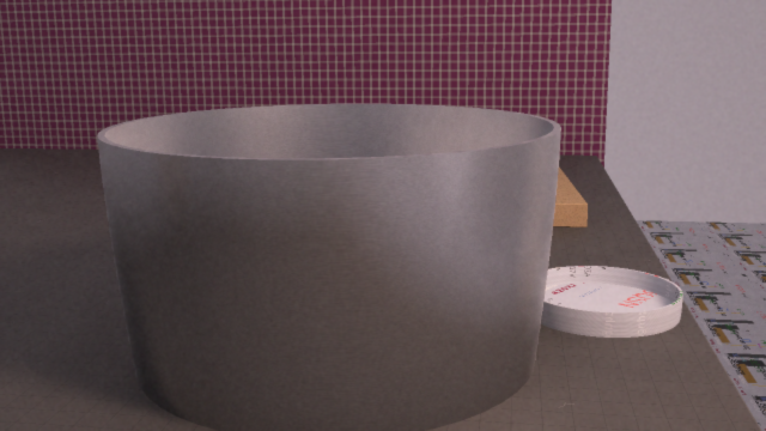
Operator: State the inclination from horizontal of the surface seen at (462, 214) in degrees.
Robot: 87
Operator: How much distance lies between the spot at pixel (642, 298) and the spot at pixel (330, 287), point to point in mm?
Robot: 298
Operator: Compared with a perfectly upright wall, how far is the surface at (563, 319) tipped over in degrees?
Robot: 2
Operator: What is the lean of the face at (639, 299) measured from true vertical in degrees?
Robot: 90
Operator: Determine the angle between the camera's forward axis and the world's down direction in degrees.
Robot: 77
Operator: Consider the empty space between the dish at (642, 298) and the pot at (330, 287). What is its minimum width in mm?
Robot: 15
